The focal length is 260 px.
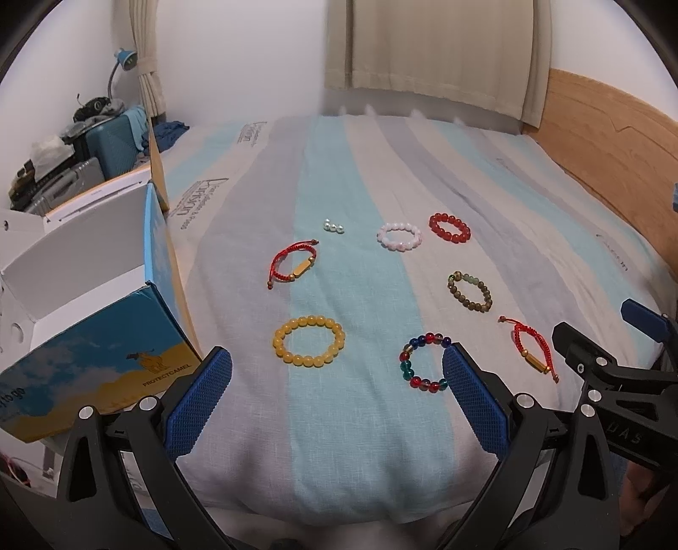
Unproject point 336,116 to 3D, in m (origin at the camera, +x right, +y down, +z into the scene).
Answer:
(-0.005, -0.790, 1.096)

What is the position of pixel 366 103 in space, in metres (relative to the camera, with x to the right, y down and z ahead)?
(0.143, -0.860, 1.070)

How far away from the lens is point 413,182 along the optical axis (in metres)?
0.560

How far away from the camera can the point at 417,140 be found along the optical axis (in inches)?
34.03

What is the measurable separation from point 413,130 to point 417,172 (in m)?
0.493

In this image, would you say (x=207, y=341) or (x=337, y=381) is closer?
(x=337, y=381)

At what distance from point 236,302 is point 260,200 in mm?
261

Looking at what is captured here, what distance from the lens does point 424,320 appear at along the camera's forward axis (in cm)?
27.0

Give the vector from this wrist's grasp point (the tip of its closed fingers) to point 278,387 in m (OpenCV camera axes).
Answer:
(-0.052, 0.062, 0.082)

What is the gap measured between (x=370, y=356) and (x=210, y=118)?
1.343 meters

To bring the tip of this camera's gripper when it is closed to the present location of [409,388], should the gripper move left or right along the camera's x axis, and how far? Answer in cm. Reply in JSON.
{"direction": "right", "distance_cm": 6.6}

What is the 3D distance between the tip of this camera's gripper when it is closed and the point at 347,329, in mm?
133

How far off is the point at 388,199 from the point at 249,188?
29.3 centimetres

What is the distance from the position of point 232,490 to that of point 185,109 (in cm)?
146.7

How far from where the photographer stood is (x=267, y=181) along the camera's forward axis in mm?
549

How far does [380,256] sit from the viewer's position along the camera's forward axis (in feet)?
1.124

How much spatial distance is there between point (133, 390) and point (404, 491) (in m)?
0.249

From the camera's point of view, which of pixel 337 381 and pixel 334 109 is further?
pixel 334 109

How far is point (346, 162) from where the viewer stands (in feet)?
2.112

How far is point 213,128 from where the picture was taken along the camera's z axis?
3.127 feet

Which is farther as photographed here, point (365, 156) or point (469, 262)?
point (365, 156)

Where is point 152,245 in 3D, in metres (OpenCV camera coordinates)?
(-0.151, -0.027, 0.173)

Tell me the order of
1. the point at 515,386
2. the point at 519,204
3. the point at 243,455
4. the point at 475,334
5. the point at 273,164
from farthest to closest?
the point at 273,164, the point at 519,204, the point at 475,334, the point at 515,386, the point at 243,455

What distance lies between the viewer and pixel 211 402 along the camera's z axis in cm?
8.4

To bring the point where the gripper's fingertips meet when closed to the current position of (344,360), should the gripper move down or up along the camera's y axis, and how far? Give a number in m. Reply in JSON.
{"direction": "down", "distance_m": 0.043}

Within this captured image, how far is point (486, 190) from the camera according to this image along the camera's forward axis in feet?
1.853

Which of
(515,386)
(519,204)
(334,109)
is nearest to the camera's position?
(515,386)
